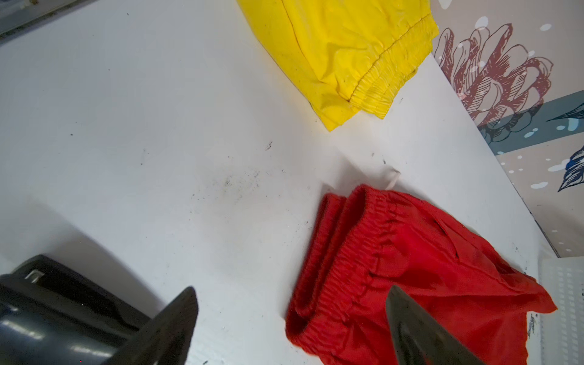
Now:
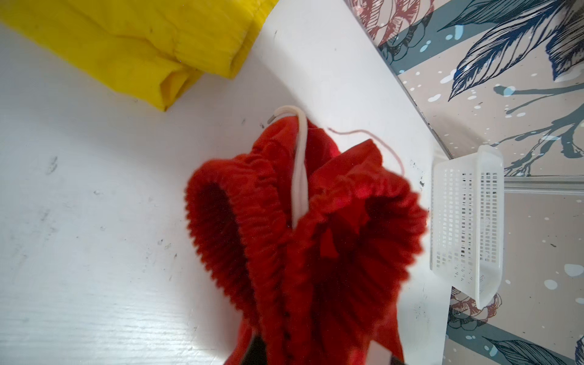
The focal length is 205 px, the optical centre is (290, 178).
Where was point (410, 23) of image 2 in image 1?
[515, 111]
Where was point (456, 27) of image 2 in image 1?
[570, 120]
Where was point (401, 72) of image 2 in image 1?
[500, 153]
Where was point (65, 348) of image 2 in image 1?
[236, 275]
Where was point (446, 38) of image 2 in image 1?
[557, 128]
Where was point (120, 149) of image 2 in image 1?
[300, 148]
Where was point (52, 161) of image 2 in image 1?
[268, 144]
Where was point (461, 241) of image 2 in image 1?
out of view
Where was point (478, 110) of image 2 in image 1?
out of view
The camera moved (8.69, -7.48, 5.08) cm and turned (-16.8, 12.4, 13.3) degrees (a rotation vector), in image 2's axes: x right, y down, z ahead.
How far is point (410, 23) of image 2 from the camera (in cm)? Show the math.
Match in image 1: (515, 111)
Lens distortion: small, but non-square pixels can throw off triangulation
Depth by eye ≈ 38.2 cm
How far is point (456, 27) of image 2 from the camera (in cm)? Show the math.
Match in image 1: (570, 120)
Lens distortion: small, but non-square pixels can throw off triangulation
Depth by eye ≈ 36.9 cm
